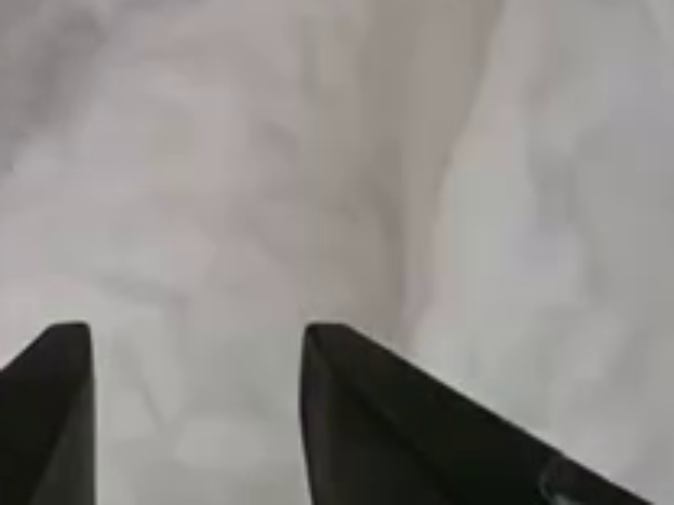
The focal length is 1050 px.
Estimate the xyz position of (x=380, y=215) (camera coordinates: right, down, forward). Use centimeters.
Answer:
(0.8, -0.8, 22.2)

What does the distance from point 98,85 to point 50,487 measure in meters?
0.154

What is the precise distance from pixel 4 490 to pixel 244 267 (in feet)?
0.467

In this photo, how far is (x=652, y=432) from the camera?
244mm

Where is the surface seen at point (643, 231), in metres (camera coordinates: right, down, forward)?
(0.067, -0.005, 0.259)

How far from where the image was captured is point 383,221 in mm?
223

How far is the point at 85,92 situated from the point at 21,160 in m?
0.020

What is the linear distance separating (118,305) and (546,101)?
114mm

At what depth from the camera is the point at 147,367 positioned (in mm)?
201

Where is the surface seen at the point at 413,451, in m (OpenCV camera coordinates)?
(0.005, 0.014, 0.079)

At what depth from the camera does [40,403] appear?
8.2 centimetres

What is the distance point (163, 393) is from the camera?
20.2 cm

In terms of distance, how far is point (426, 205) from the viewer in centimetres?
22.7

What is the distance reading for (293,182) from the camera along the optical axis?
0.707ft

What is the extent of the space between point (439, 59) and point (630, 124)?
5.1 centimetres

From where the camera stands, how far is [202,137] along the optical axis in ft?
0.689

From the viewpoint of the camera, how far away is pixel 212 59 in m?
0.215
